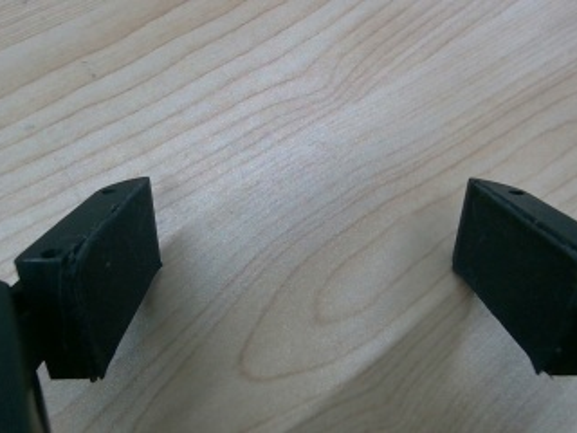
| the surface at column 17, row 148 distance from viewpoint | 11.2 cm |
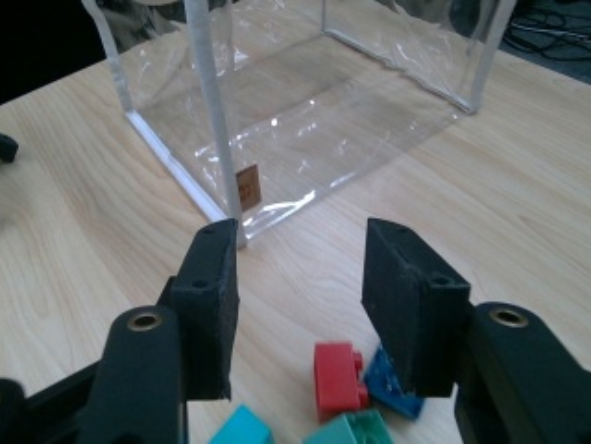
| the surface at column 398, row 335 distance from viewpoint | 8.4 cm |
